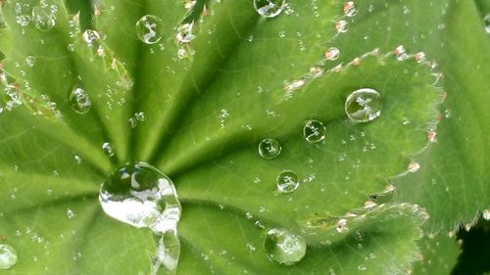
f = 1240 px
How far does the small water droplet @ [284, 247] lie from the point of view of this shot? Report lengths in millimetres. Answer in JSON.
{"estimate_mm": 169}
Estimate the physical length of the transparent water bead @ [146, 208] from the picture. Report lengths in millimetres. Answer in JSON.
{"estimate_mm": 16}
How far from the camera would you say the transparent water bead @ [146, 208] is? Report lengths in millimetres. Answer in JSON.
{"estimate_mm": 173}
